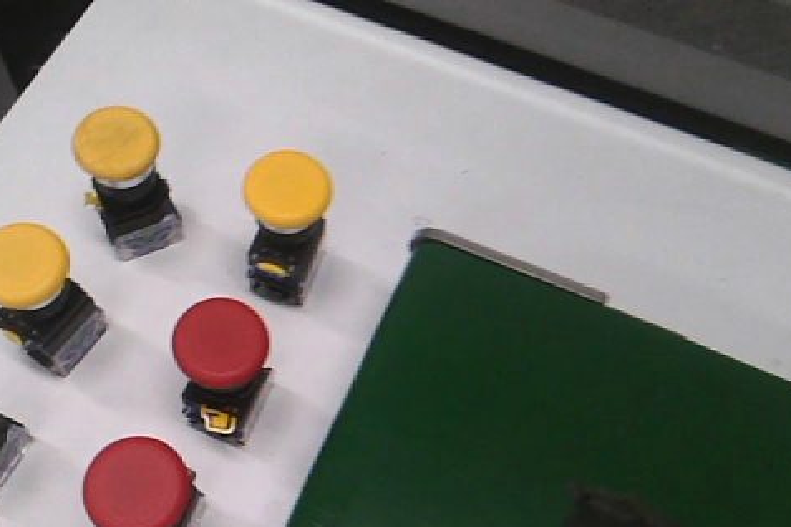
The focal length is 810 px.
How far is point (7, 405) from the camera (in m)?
0.379
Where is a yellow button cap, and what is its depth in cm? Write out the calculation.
Location: (287, 183)
Endpoints: (244, 188), (330, 188)
Apparent size = 330 − 244 = 86 px
Actual size ≈ 3.6 cm
Distance from the camera = focal length × actual size / apparent size = 810 × 3.6 / 86 = 33.9 cm
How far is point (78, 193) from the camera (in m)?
0.428
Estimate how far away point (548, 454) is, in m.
0.302
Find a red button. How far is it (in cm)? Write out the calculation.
Location: (221, 343)
Endpoints: (173, 343), (267, 343)
Apparent size = 267 − 173 = 94 px
Actual size ≈ 3.6 cm
Distance from the camera = focal length × actual size / apparent size = 810 × 3.6 / 94 = 31.0 cm
